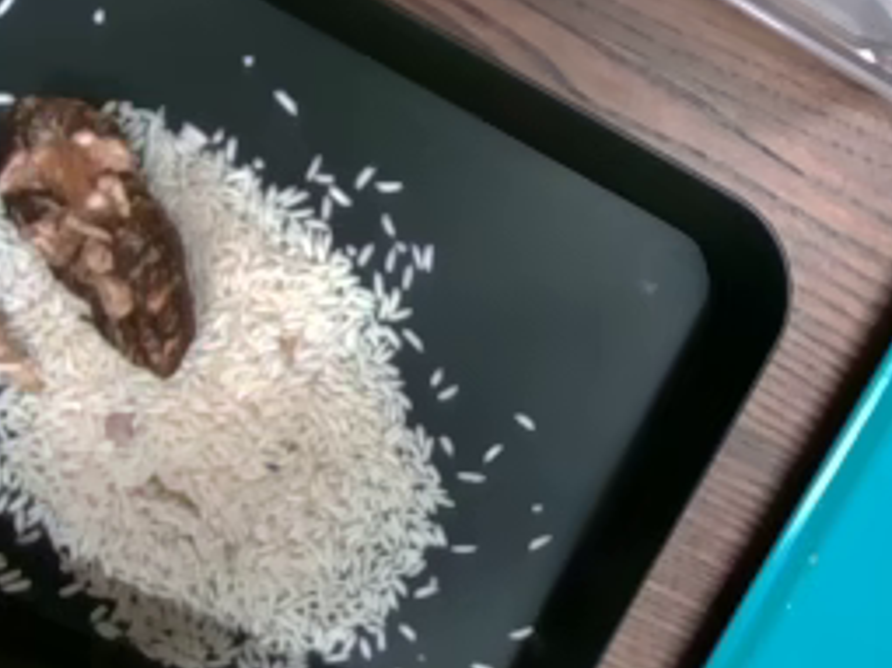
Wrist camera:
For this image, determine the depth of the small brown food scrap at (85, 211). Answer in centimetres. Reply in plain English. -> The camera sees the small brown food scrap at (85, 211) at a depth of 25.5 centimetres.
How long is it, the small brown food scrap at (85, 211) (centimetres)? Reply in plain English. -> Judging from the image, the small brown food scrap at (85, 211) is about 7.0 centimetres long.
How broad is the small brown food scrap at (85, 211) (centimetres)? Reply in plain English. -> The real-world width of the small brown food scrap at (85, 211) is close to 2.7 centimetres.
